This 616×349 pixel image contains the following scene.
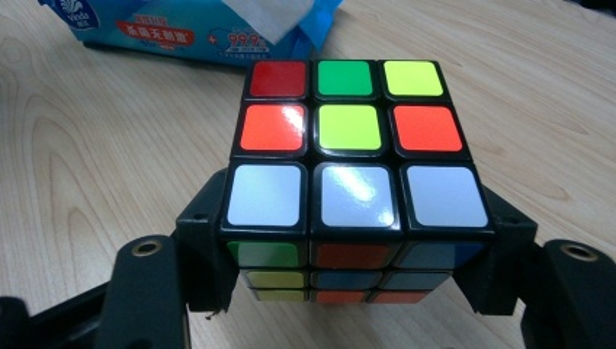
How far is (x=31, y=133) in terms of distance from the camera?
0.659ft

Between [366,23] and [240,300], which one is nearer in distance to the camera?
[240,300]

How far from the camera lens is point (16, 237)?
0.156 m

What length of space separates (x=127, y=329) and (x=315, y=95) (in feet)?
0.186

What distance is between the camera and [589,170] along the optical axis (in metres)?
0.189

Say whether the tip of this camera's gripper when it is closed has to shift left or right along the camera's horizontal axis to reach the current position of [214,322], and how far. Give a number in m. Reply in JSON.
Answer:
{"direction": "left", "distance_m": 0.049}

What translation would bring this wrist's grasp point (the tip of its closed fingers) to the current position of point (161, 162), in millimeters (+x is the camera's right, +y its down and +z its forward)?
(-96, -14, 75)

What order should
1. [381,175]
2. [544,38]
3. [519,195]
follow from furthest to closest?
[544,38] > [519,195] > [381,175]

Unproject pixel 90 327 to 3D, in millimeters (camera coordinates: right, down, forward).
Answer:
(-42, 30, 61)

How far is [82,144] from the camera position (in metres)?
0.195

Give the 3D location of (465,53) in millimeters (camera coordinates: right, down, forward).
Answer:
(135, -103, 268)

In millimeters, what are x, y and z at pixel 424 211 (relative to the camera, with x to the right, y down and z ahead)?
(21, 7, 56)

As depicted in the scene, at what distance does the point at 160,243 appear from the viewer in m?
0.063

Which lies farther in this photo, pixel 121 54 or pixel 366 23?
pixel 366 23

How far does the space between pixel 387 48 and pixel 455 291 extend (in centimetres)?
20.3

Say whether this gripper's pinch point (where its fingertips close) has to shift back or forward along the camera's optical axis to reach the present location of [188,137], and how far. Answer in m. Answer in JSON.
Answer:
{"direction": "forward", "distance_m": 0.089}

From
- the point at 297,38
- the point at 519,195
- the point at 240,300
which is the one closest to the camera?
the point at 240,300

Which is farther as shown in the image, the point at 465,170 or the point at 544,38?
the point at 544,38

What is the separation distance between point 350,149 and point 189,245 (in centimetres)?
3.7

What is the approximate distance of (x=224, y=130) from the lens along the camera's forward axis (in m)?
0.205

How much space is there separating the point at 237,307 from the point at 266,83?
10.4cm

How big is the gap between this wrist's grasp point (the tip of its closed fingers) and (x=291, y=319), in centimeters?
6.3

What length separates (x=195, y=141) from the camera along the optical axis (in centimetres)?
19.9

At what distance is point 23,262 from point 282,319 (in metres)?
0.126

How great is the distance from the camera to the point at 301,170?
61mm

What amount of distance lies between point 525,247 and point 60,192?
8.34 inches

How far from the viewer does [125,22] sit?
22.3 centimetres
